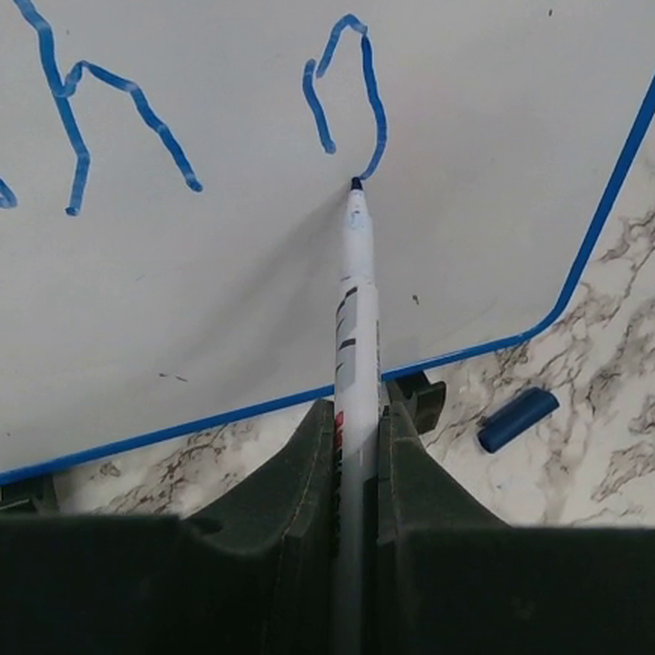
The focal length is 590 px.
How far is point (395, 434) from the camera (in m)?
0.116
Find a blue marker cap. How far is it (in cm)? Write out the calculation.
Position in the image: (533, 404)
Edges: (480, 441), (549, 393)
Size in pixels = √((549 - 480)² + (441 - 393)²) = 84 px
Physical size ≈ 4.1 cm
Depth = focal length × physical size / size in pixels = 590 × 4.1 / 84 = 28.8 cm
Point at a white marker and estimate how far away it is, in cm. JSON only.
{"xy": [359, 377], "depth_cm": 12.8}
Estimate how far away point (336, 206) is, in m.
0.158
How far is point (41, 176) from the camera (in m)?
0.122
